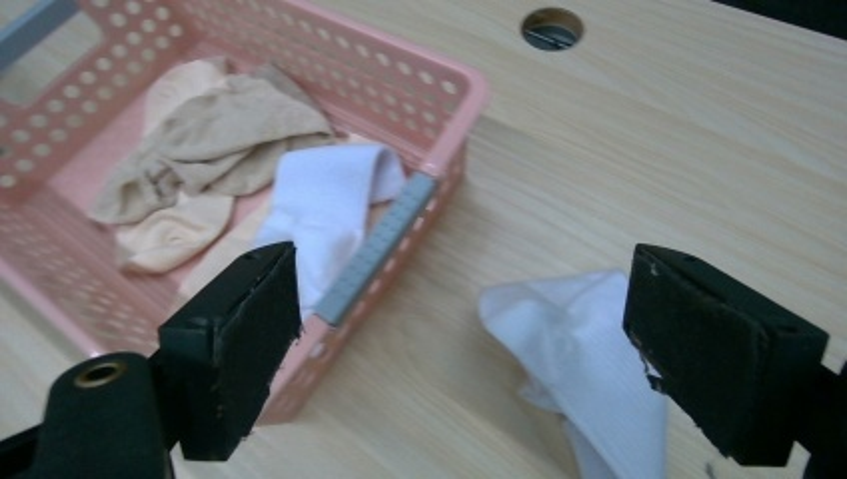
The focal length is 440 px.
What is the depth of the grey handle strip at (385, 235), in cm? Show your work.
True span: about 7.9 cm
Endpoints: (324, 318), (430, 176)
Apparent span = sqrt((430 - 324)^2 + (318 - 176)^2) = 177 px
Depth = focal length * true span / apparent span = 440 * 7.9 / 177 = 19.6 cm
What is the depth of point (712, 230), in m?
0.263
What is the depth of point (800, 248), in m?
0.254
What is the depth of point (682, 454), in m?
0.217
